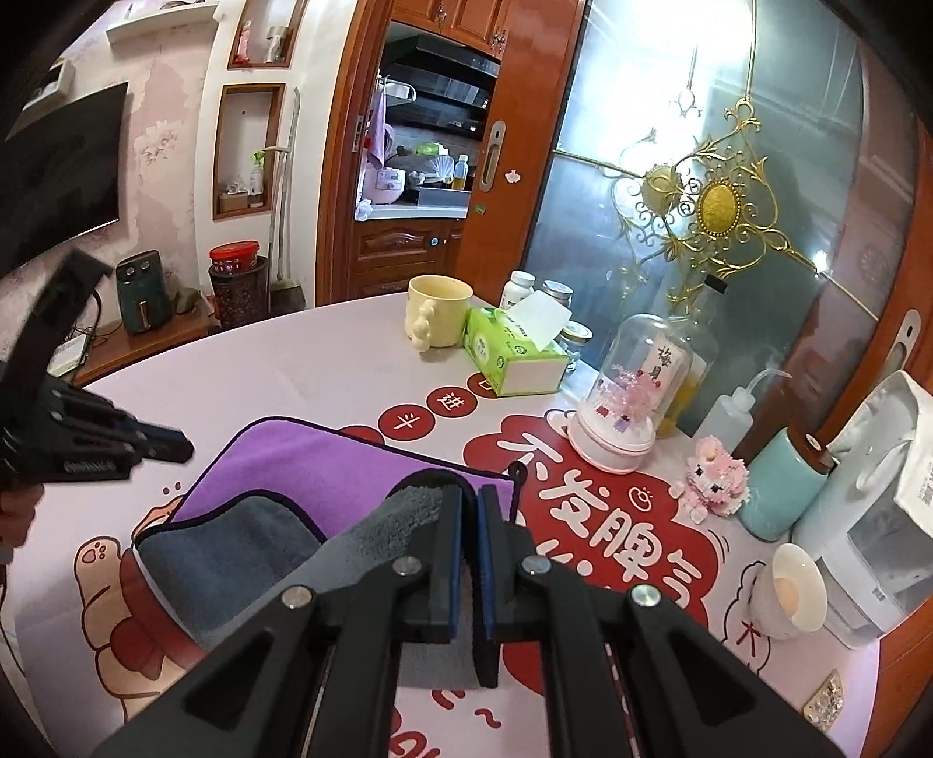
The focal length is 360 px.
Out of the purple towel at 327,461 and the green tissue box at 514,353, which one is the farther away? the green tissue box
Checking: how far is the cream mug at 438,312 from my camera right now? 0.465 m
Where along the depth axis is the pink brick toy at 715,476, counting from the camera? 0.324 m
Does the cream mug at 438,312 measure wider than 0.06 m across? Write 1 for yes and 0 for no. 1
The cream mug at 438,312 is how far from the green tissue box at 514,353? 0.119 m
